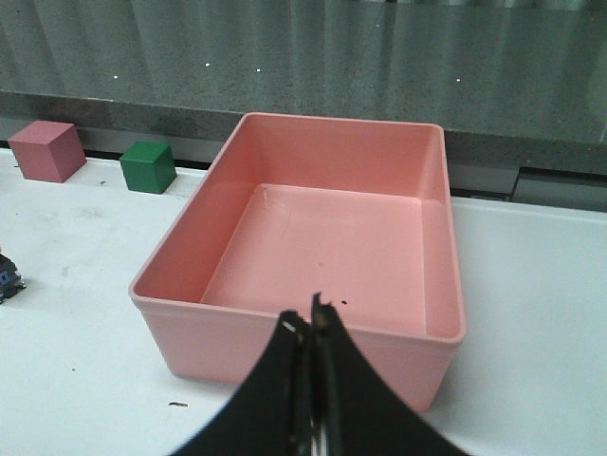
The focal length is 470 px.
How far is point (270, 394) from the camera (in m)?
0.077
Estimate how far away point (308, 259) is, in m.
0.507
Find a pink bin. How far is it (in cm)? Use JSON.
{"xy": [308, 204], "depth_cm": 58.6}
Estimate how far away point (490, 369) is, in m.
0.404
